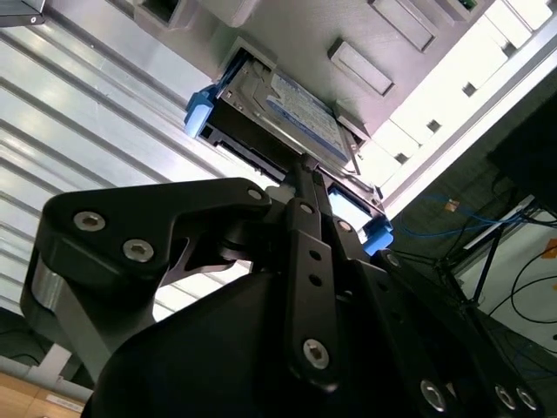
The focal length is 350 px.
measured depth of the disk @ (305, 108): 23 centimetres
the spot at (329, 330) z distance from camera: 7 centimetres
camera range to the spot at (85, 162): 34 centimetres
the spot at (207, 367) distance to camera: 6 centimetres
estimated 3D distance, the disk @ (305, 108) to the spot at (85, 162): 24 centimetres
